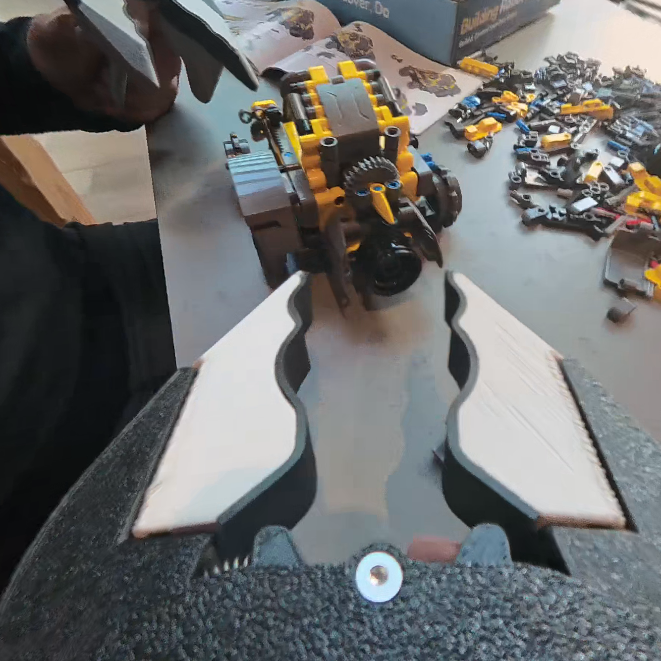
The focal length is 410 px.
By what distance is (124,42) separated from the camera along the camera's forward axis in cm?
24.4

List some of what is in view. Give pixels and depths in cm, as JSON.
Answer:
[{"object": "blue box", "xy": [447, 5], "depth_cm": 35.3}]

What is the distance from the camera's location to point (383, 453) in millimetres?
187

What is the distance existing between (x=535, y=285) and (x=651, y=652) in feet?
0.72

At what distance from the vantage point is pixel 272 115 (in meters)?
0.24

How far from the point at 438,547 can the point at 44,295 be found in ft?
1.00

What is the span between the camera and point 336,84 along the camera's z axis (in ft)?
0.66

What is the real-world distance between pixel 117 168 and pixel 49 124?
4.281 feet

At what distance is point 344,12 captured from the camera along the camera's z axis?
0.45m

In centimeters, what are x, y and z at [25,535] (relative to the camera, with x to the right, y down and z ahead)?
(-17.9, 12.2, 27.7)

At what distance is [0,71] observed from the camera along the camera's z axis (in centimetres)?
35.0

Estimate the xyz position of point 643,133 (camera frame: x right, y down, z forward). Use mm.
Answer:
(248, -155, 283)

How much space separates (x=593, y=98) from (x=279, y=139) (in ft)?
0.97

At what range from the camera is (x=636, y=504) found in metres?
0.06

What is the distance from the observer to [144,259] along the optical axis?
1.402 ft
